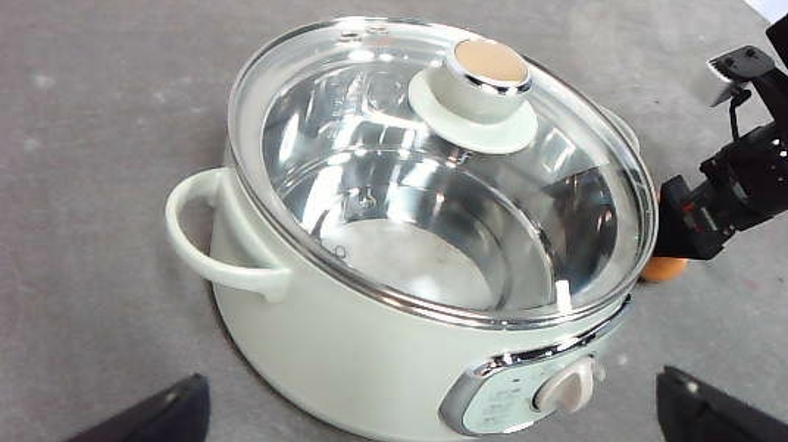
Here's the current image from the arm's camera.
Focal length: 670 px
depth of the potato near (665, 269):
21.0 inches
end effector tip to the pot near (394, 345) distance:
6.7 inches
